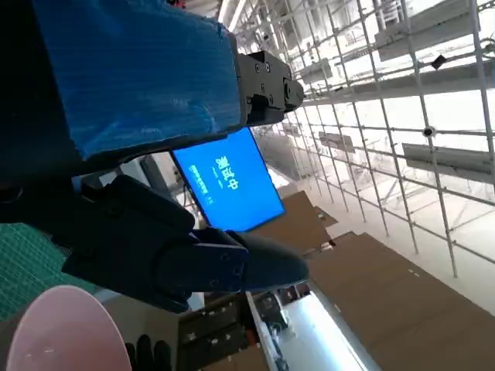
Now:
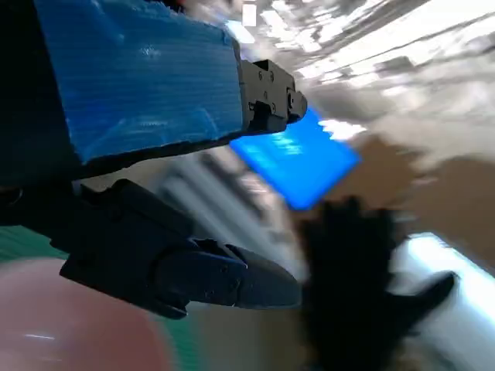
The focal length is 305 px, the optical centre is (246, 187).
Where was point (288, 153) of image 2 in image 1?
[228, 186]
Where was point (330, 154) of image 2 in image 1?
[264, 199]
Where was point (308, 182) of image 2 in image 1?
[238, 217]
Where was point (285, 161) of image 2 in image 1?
[223, 192]
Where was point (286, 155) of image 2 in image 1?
[226, 188]
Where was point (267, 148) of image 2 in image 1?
[210, 174]
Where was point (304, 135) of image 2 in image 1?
[247, 174]
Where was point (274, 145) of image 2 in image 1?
[218, 174]
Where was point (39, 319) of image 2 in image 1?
out of view
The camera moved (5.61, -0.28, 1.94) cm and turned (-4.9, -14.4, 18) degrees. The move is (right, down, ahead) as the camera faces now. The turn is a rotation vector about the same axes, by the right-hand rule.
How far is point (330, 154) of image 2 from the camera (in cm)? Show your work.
Match in image 1: (264, 199)
Lens distortion: small
Without the rotation = (264, 199) rotated by (4.9, 14.4, -18) degrees = (341, 154)
Parallax in x = 341 - 330 = 11 px
Pixels from centre = 341 - 246 = 95 px
Depth = (focal length * move right - pixels from centre * move ahead) / parallax = (305 * 5.61 - 95 * 1.94) / 11 = (1711.05 - 184.3) / 11 = 1526.75 / 11 = 138.8 cm
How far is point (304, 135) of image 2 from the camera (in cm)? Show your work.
Match in image 1: (247, 174)
Lens distortion: small
Without the rotation = (247, 174) rotated by (4.9, 14.4, -18) degrees = (316, 135)
Parallax in x = 316 - 304 = 12 px
Pixels from centre = 316 - 246 = 70 px
Depth = (focal length * move right - pixels from centre * move ahead) / parallax = (305 * 5.61 - 70 * 1.94) / 12 = (1711.05 - 135.8) / 12 = 1575.25 / 12 = 131.3 cm
